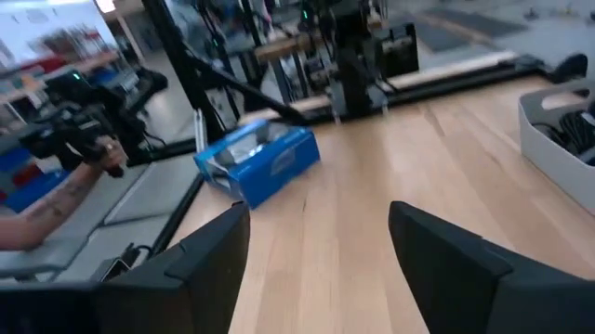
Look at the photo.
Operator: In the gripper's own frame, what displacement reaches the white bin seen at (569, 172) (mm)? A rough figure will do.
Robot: 292mm right, 66mm down and 215mm forward
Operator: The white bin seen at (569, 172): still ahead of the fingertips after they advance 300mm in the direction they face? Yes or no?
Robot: No
